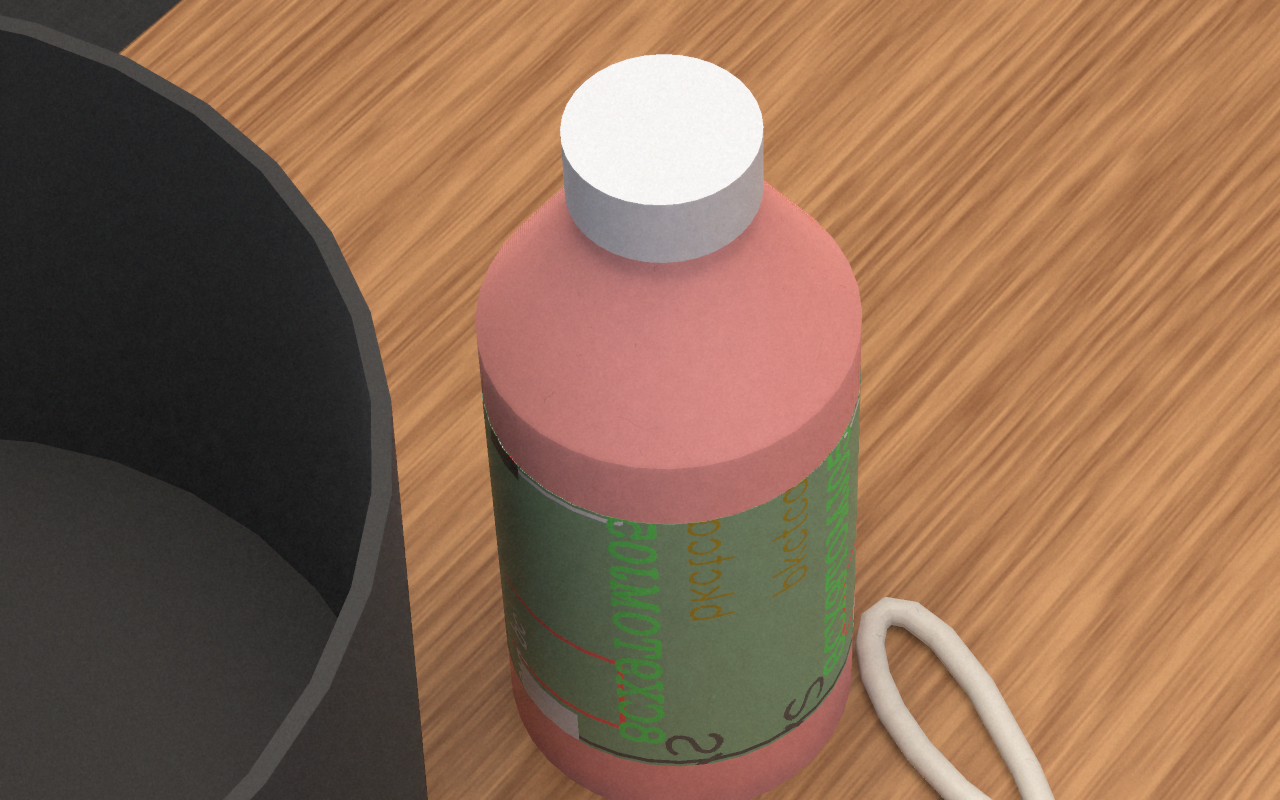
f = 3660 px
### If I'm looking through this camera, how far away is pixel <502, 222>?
Somewhere near 71.8 centimeters.

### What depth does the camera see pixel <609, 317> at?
Estimated at 54.9 centimeters.

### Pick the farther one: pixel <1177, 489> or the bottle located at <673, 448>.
Pixel <1177, 489> is the farther one.

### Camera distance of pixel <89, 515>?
Roughly 67.2 centimeters from the viewpoint.

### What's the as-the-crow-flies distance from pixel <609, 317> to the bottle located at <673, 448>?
The distance is about 2.3 centimeters.

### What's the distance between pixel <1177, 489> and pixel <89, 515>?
About 20.0 centimeters, straight-line.

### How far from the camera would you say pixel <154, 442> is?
66.8 centimeters.

